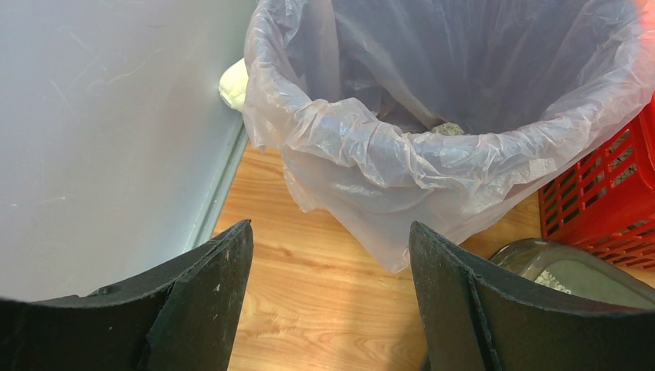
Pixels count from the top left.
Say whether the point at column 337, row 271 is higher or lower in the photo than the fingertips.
lower

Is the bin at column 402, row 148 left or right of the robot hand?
right

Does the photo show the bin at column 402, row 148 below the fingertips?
no

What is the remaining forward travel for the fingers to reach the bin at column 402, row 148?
0.038 metres

